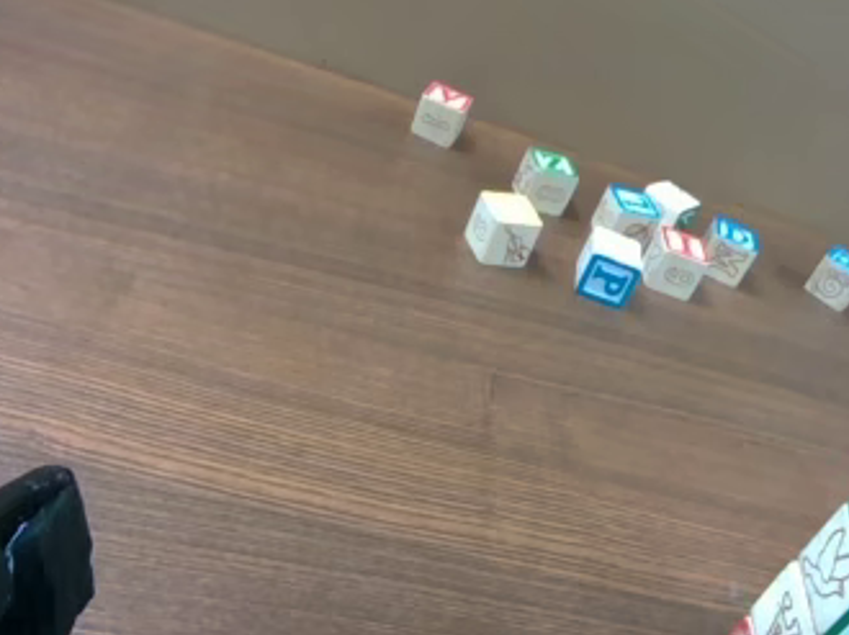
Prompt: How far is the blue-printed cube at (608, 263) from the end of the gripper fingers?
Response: Something like 379mm.

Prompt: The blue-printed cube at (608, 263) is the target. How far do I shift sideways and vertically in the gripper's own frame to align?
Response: Move 60mm right and 159mm down.

